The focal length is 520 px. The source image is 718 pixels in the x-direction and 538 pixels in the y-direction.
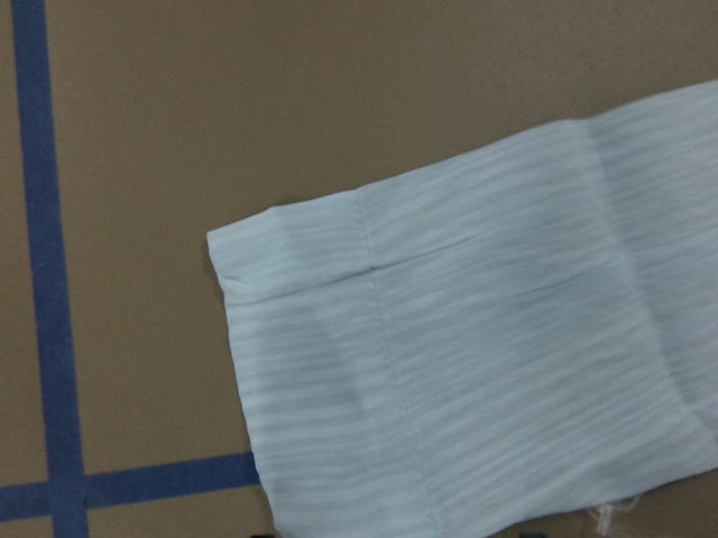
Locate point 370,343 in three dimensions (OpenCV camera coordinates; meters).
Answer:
(0.004, 0.022, 0.164)

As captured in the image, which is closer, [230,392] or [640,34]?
[230,392]

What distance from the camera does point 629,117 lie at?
18.1cm

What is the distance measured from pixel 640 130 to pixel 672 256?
4.5cm

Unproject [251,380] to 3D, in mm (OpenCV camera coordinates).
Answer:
(-33, 33, 160)

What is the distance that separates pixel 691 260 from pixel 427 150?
98 millimetres

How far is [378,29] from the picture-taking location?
0.576 feet

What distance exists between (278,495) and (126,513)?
45mm

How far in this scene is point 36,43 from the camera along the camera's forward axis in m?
0.16

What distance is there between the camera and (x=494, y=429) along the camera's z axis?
16.4 cm

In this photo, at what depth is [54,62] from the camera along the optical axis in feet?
0.54

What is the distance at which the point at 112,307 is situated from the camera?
0.16 metres

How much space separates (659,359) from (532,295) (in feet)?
0.16

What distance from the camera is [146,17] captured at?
168mm

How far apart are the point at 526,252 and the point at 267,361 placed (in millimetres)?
91

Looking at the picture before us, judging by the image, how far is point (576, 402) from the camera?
0.553ft

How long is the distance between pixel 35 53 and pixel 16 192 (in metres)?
0.04

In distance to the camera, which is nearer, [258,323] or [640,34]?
[258,323]

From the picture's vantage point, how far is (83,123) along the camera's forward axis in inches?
6.42

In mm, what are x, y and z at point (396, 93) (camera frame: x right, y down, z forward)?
(12, -60, 174)

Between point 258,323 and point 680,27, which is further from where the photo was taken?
point 680,27
